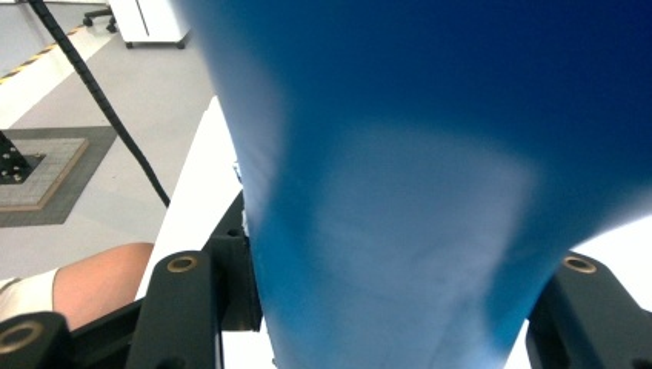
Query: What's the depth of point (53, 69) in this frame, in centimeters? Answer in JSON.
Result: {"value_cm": 84.1}
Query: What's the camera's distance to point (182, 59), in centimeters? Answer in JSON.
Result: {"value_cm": 111.8}
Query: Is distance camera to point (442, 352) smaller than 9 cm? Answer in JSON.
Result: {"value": true}
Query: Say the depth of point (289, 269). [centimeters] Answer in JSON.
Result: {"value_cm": 6.0}
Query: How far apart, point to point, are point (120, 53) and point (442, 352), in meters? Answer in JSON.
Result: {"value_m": 1.386}
